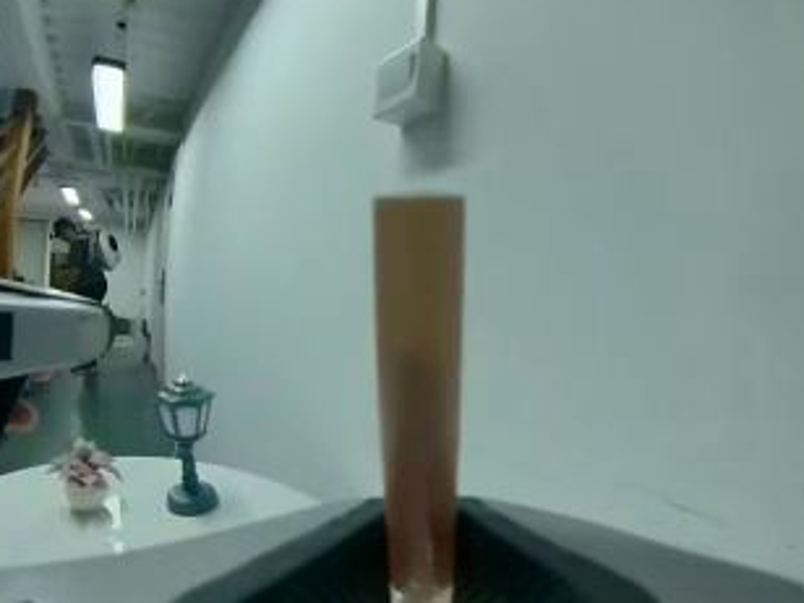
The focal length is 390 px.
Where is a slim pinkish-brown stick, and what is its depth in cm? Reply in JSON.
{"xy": [421, 413], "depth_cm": 7.7}
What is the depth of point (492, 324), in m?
0.389
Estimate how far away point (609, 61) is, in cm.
29.5
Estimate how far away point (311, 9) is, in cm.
82.8
